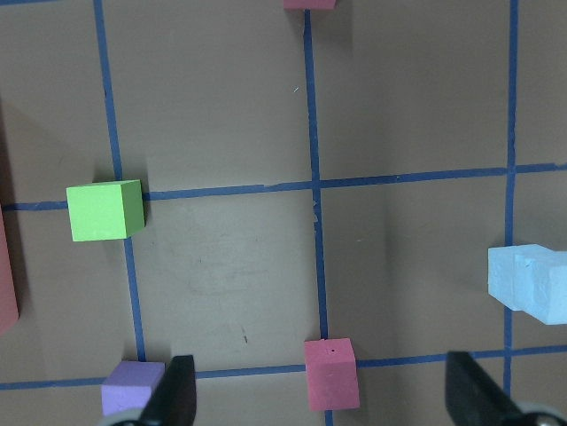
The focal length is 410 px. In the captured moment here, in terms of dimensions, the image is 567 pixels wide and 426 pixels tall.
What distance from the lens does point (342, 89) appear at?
1.606ft

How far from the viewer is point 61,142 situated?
0.497 meters

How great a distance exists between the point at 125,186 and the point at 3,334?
0.906 ft

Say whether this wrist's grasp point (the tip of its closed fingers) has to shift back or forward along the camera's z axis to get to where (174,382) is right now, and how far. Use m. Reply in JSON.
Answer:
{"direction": "back", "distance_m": 0.036}

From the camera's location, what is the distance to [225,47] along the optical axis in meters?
0.482

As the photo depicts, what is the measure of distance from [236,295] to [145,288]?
0.117 m

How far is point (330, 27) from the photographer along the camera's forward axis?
18.86 inches

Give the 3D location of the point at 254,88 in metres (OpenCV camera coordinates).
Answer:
(-0.039, -0.148, 0.489)

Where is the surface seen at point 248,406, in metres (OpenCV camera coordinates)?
(-0.052, 0.259, 0.548)

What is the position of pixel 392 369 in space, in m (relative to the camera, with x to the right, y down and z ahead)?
(0.139, 0.208, 0.542)

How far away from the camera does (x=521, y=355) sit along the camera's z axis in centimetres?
54.1

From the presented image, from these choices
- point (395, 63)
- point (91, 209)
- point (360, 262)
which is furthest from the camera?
point (360, 262)

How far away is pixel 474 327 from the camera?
1.754 feet

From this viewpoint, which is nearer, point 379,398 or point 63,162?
point 63,162

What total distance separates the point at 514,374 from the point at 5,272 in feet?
2.196

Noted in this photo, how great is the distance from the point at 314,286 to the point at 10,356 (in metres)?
0.411

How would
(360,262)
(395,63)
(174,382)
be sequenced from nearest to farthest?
1. (174,382)
2. (395,63)
3. (360,262)

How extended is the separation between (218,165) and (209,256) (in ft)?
0.380

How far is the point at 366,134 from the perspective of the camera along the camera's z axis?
498 mm

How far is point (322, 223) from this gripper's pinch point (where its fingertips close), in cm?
35.7

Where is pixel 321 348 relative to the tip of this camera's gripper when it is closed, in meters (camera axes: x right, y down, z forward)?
(0.031, 0.114, 0.358)

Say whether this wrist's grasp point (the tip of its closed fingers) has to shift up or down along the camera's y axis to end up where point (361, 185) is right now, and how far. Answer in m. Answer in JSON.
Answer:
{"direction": "up", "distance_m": 0.091}

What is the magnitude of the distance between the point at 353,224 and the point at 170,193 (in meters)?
0.231

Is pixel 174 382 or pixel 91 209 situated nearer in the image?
pixel 174 382

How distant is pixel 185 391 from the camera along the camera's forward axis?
131mm

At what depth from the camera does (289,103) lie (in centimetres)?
49.2
